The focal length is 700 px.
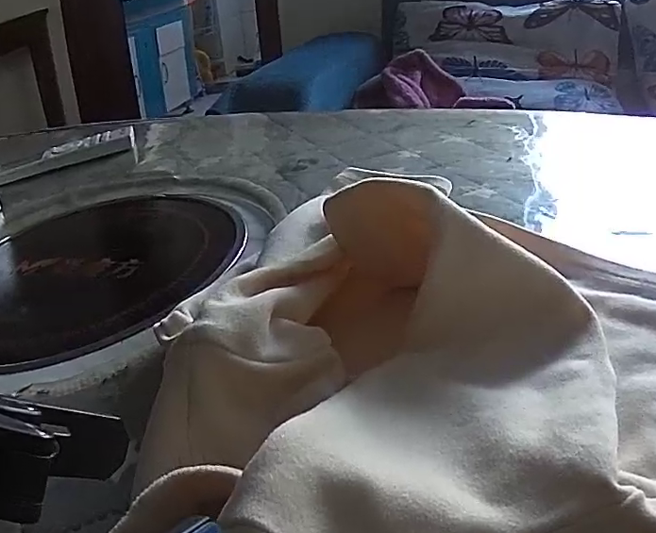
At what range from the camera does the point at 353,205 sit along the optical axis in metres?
0.323

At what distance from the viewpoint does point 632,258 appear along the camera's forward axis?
0.371 metres

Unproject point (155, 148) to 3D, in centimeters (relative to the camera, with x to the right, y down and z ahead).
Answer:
(-17.5, -12.0, 68.7)

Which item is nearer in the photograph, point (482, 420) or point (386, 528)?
point (386, 528)

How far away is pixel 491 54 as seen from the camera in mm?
1769

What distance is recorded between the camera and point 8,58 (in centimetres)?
248.0

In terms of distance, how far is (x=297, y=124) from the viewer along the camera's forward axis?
2.249 ft

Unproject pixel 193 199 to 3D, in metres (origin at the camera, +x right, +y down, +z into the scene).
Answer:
(-0.105, -0.053, 0.539)

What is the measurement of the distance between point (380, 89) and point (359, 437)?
1.525 m

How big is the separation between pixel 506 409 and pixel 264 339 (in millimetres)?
96

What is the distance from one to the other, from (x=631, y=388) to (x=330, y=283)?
0.137 metres

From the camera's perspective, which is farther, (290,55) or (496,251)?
(290,55)

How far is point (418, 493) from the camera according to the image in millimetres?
206

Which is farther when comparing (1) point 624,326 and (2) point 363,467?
(1) point 624,326

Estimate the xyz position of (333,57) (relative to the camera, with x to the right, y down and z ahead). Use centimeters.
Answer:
(0.2, -51.2, 166.9)

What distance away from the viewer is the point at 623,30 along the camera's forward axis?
5.578ft

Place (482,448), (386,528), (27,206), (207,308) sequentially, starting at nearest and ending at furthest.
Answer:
(386,528) → (482,448) → (207,308) → (27,206)

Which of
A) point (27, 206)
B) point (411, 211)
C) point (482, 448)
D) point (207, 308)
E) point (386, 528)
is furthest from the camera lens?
point (27, 206)

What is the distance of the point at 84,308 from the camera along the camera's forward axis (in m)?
0.408

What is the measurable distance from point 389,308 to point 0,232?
1.283ft

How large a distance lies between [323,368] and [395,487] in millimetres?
81

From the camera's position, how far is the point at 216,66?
167.09 inches

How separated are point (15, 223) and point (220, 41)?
156.21 inches
